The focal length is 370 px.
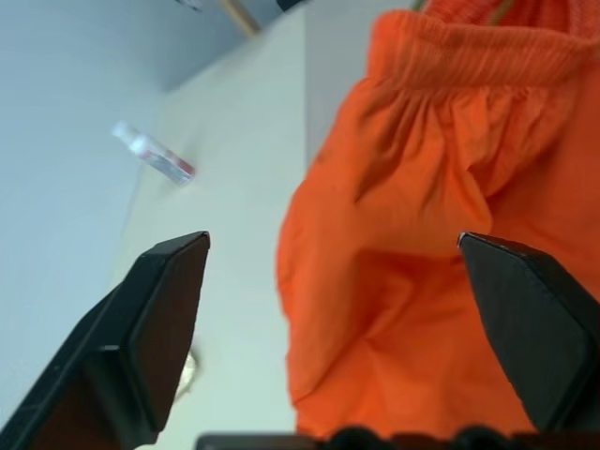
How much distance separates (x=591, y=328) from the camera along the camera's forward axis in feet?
0.201

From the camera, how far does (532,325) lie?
0.074m

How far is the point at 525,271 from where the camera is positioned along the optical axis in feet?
0.249

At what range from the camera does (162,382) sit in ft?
0.234

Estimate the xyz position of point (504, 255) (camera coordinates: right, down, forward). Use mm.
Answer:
(47, 7, 83)

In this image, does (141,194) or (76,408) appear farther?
(141,194)

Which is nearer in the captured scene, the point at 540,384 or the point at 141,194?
the point at 540,384

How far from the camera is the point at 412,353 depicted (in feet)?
0.726

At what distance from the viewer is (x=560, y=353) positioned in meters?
0.067

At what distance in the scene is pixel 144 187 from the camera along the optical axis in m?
0.666

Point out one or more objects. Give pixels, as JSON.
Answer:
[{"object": "shorts", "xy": [422, 235]}]

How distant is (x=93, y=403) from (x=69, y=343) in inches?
0.42

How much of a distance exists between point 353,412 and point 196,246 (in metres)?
0.187

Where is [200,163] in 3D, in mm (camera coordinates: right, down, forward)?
(-155, -99, 592)

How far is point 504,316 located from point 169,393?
0.076m

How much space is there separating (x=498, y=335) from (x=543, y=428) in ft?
0.071

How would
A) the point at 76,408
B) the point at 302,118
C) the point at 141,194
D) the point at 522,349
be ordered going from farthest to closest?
the point at 141,194 > the point at 302,118 > the point at 522,349 > the point at 76,408

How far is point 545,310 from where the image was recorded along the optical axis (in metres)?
0.070
